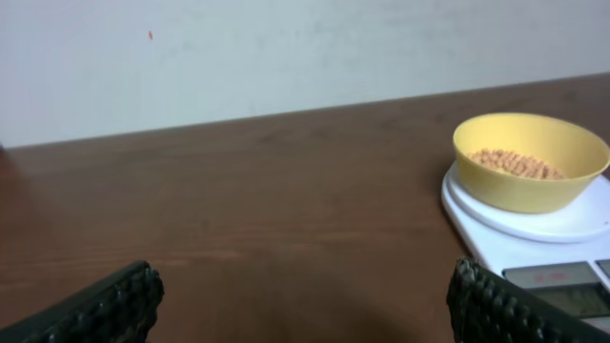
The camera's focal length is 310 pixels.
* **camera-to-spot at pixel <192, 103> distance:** 56.6 centimetres.
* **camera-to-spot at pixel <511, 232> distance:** 25.9 centimetres.
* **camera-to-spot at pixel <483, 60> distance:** 58.5 centimetres.
